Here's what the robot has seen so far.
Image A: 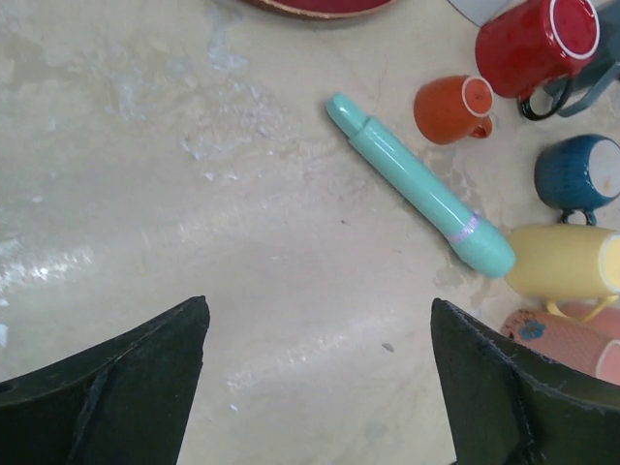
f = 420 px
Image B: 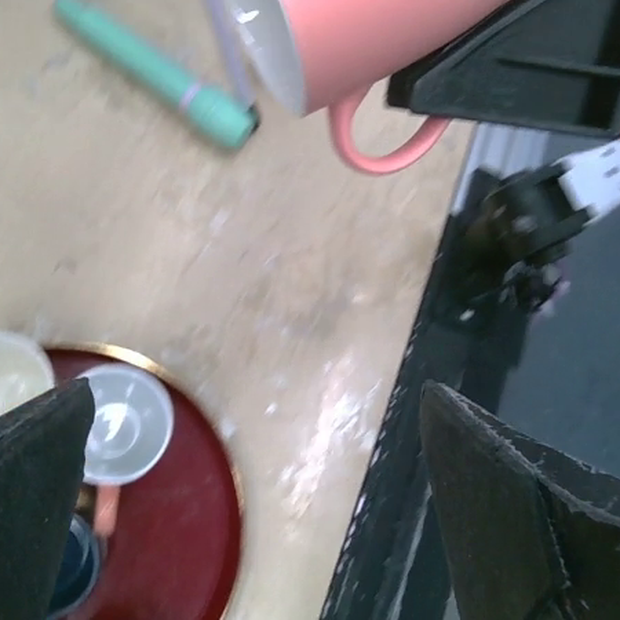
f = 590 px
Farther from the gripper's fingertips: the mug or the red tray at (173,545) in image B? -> The red tray.
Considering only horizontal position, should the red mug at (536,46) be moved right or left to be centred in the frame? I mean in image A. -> Left.
